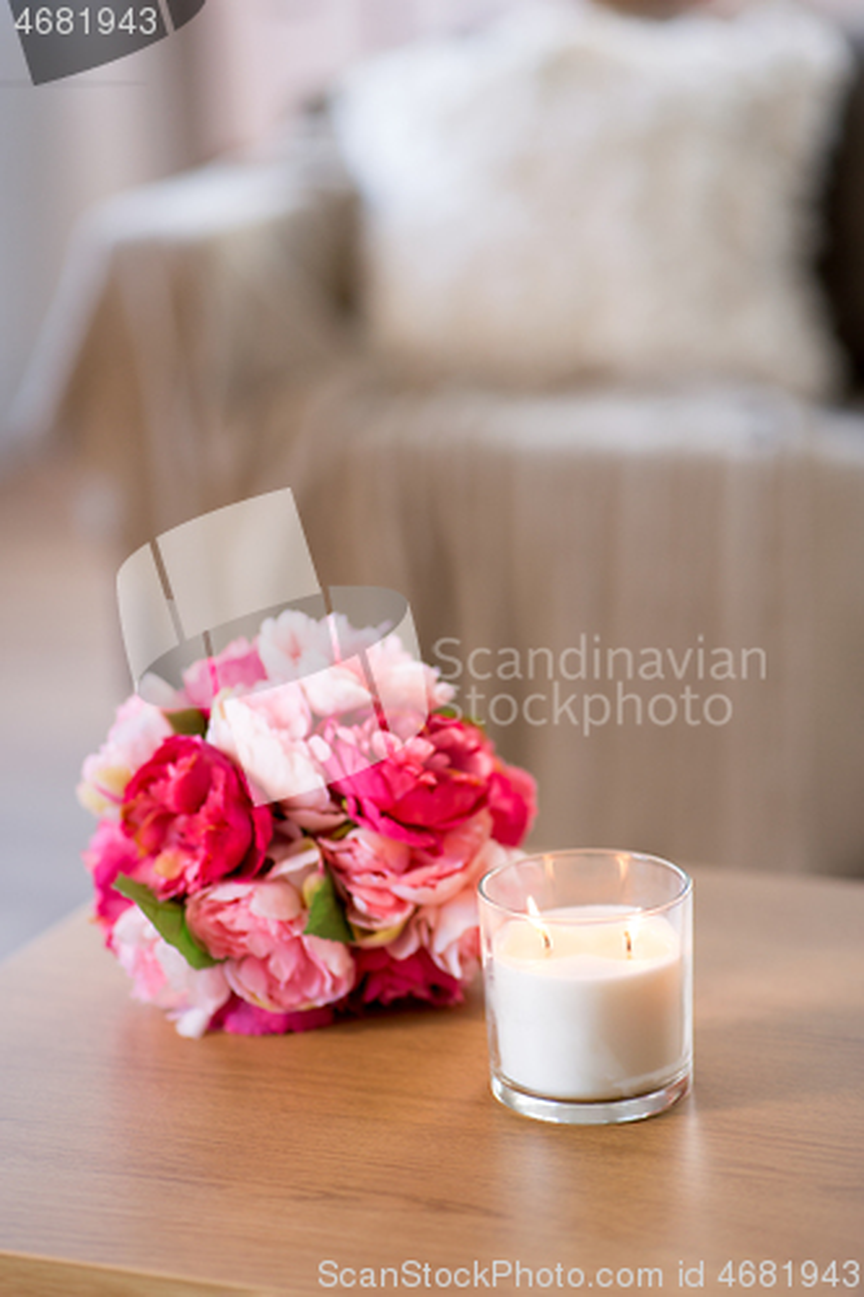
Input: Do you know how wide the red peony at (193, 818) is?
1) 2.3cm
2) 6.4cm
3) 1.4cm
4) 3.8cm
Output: 2)
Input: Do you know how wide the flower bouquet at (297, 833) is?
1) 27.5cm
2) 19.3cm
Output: 2)
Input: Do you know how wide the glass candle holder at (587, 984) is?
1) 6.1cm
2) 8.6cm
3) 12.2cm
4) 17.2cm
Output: 2)
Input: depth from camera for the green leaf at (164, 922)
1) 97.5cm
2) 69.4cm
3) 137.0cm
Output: 1)
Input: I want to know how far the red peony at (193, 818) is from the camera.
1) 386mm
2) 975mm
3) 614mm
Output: 2)
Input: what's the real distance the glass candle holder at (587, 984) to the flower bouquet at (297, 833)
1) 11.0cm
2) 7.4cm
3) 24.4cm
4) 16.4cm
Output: 4)
